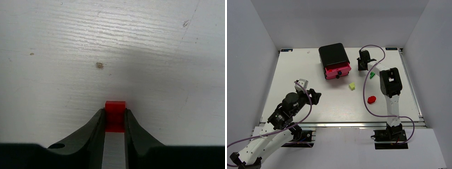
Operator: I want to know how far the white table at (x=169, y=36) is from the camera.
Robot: 0.138m.
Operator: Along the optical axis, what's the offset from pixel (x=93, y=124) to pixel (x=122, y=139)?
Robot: 0.044m.
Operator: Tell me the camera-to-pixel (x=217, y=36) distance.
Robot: 0.135m.
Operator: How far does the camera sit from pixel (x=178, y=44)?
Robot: 0.138m.
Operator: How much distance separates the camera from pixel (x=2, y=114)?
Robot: 0.158m.
